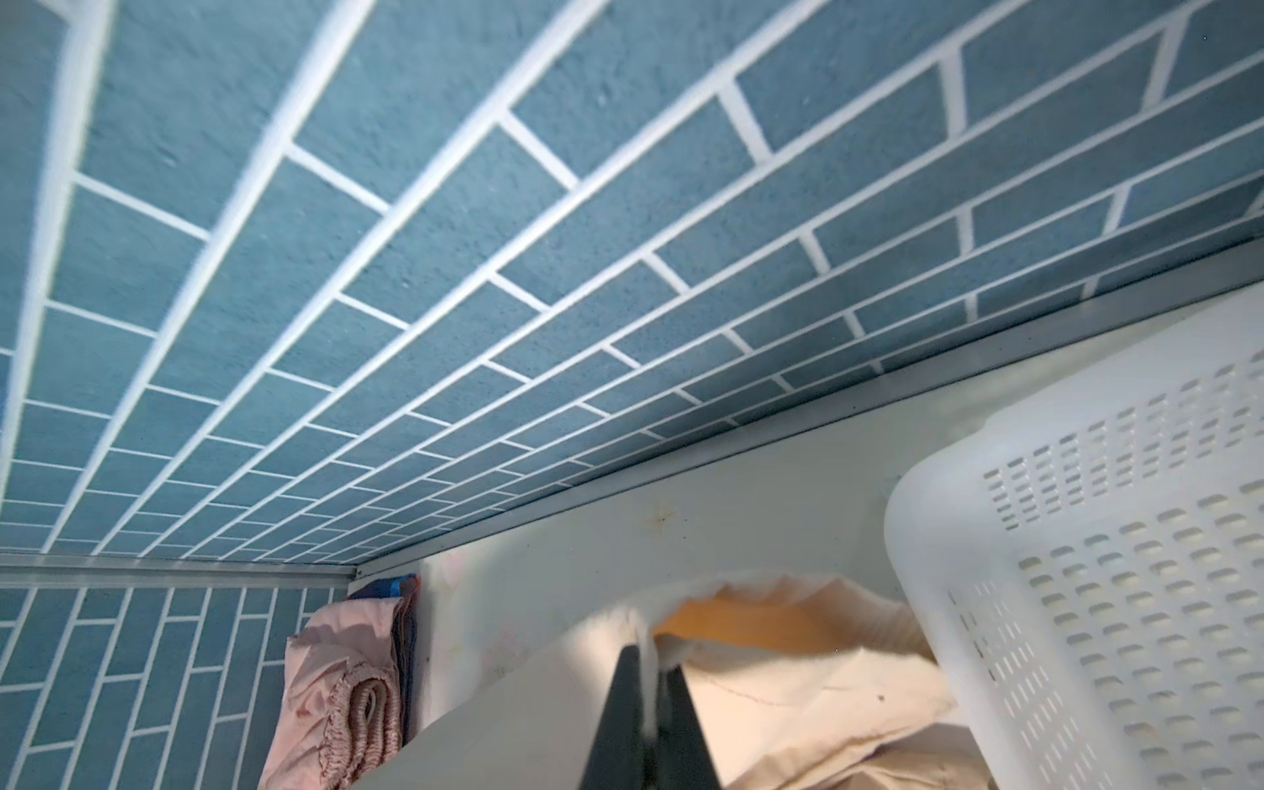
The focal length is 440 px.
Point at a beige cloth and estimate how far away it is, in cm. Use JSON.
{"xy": [336, 736], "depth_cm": 49.7}
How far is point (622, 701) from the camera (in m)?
0.08
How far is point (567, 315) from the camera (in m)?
0.24
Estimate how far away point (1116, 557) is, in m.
0.24
